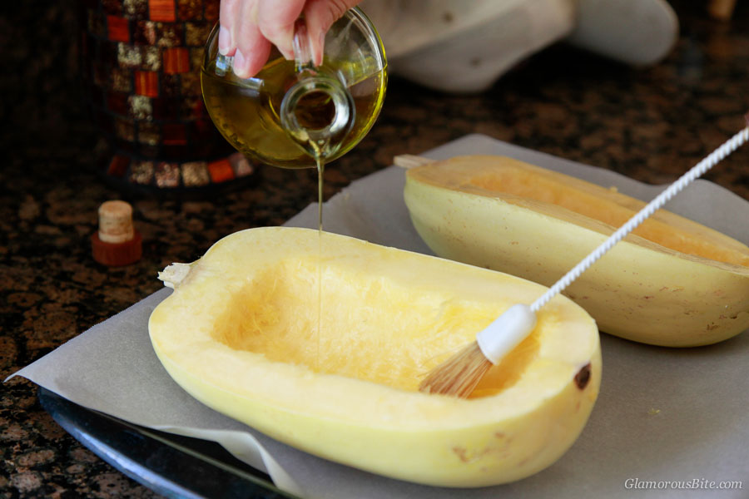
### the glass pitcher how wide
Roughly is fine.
9 centimeters

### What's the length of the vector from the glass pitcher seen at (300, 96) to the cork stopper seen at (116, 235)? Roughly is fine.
19 centimeters

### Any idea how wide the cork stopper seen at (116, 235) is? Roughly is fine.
3 centimeters

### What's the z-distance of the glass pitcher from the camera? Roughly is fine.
57 centimeters

